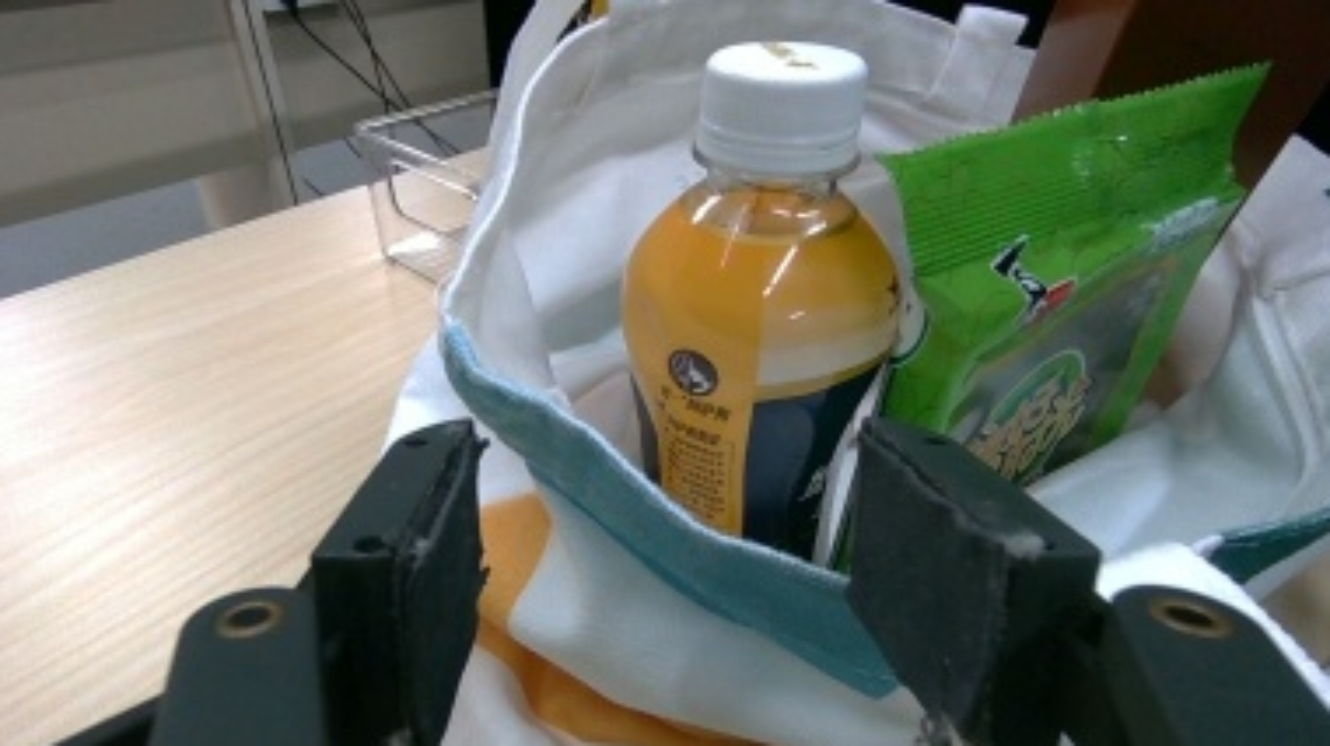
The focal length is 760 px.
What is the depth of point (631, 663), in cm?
15.4
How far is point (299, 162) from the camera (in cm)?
157.1
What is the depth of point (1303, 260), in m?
0.203
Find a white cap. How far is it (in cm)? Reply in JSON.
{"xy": [782, 89], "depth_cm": 13.4}
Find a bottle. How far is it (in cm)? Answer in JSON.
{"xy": [761, 281], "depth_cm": 14.8}
